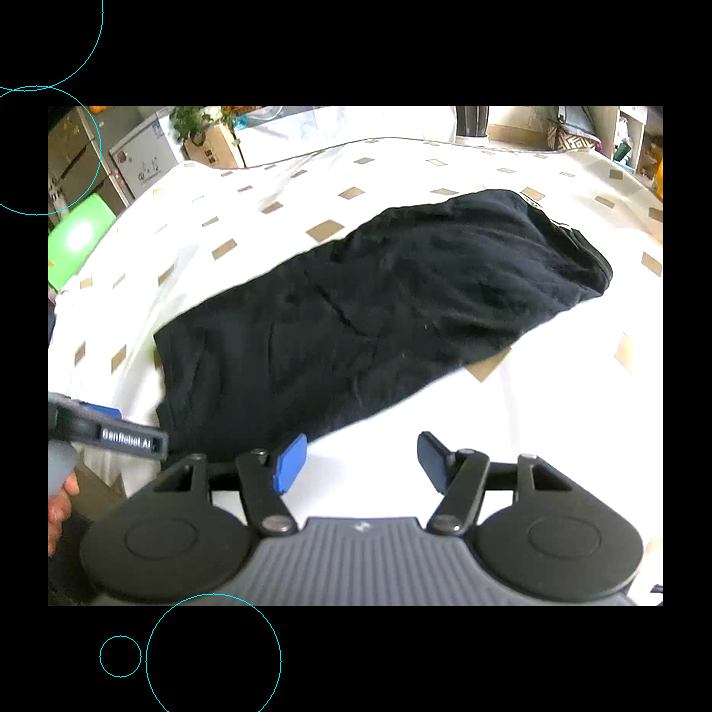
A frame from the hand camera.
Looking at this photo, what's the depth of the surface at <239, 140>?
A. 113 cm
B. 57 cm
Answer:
A
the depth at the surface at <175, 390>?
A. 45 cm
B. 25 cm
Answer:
B
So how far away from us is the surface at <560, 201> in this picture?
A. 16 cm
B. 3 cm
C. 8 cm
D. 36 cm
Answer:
D
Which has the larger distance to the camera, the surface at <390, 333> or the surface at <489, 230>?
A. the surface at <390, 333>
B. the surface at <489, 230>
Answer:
B
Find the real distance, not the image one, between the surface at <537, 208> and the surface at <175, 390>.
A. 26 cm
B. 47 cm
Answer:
B
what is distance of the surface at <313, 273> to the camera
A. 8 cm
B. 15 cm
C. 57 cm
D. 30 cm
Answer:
D
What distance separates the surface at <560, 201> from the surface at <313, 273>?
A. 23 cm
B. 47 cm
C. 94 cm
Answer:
B
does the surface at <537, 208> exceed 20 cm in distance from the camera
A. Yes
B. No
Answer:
A
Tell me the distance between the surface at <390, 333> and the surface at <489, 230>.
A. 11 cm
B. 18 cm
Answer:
B
